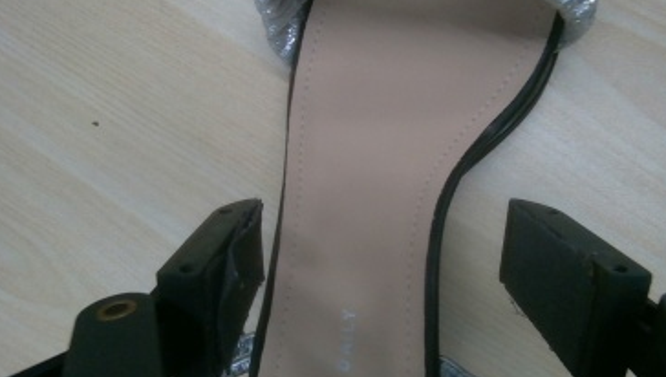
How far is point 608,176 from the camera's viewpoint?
138mm

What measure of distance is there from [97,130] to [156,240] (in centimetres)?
5.2

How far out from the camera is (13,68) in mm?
175

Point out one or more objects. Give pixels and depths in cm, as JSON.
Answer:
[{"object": "beige insole", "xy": [372, 161], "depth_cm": 13.9}]

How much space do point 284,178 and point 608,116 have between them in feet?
0.39

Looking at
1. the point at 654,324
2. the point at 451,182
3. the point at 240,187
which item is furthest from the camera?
the point at 240,187

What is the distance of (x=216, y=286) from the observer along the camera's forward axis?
0.237ft

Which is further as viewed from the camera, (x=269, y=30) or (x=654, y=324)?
(x=269, y=30)

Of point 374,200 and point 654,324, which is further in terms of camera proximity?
point 374,200

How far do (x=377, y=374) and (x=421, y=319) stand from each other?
0.02 m

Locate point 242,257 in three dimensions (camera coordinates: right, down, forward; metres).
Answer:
(-0.019, 0.015, 0.086)

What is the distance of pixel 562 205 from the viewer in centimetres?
14.1

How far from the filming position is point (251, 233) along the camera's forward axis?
0.297 feet

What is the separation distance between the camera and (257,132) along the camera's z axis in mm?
158

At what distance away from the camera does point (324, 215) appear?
0.14 meters

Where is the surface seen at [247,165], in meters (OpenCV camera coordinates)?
(-0.033, -0.009, 0.159)

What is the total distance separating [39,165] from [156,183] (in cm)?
5.5

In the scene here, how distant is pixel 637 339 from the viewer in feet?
0.21
